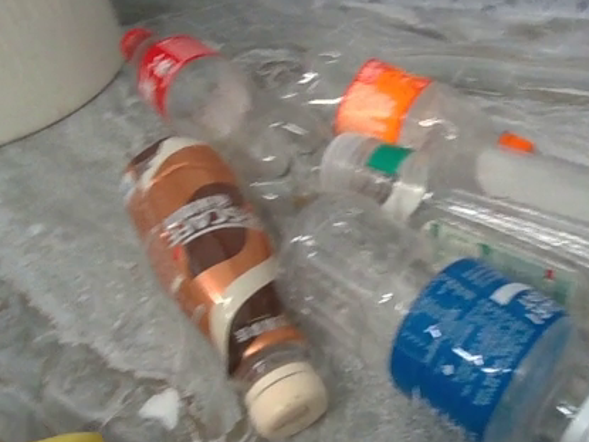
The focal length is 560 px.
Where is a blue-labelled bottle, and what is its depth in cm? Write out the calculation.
Location: (470, 343)
Endpoints: (423, 400), (503, 276)
Size in pixels = √((503 − 423)² + (400 − 276)²) = 148 px
True size ≈ 5.6 cm
Depth = focal length × true size / size in pixels = 560 × 5.6 / 148 = 21.2 cm
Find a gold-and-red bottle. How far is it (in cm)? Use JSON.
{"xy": [206, 240], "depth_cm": 25.2}
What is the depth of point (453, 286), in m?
0.208
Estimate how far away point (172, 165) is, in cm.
28.0
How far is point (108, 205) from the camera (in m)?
0.366
